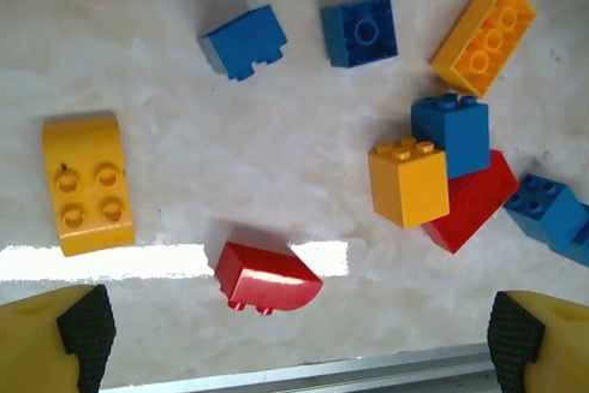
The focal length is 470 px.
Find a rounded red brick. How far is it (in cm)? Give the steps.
Position in the image: (266, 277)
Opposite edges: (216, 272), (318, 294)
Span in pixels = √((318 − 216)² + (294 − 272)²) = 104 px
True span ≈ 5.5 cm
Distance = focal length × true span ÷ span in pixels = 470 × 5.5 ÷ 104 = 24.9 cm
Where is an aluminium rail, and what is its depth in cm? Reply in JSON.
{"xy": [341, 381], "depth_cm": 31.5}
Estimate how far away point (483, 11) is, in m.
0.27
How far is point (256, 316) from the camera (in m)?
0.27
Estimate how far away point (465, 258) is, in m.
0.33
